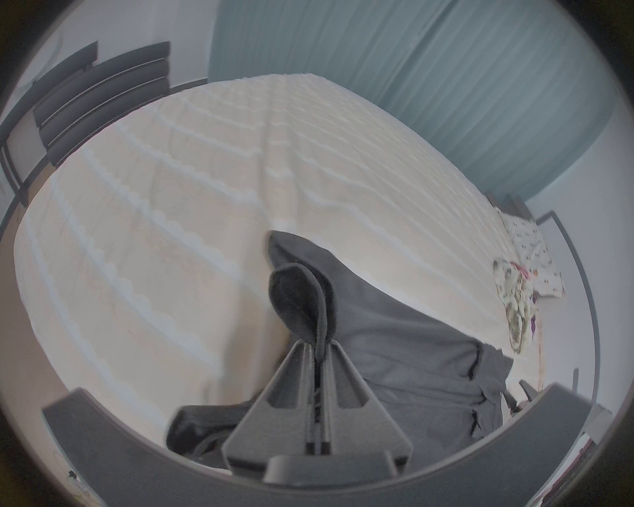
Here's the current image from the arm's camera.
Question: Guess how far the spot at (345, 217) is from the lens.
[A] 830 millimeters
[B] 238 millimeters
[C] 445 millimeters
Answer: B

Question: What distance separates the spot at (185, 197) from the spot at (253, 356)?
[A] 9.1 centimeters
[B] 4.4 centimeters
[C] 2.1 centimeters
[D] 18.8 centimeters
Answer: D

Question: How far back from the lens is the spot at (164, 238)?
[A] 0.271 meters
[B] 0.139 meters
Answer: B

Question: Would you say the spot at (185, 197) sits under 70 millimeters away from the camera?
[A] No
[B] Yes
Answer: A

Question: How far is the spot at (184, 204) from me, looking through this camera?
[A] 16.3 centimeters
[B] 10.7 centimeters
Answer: A

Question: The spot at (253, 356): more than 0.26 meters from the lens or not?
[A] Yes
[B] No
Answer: B

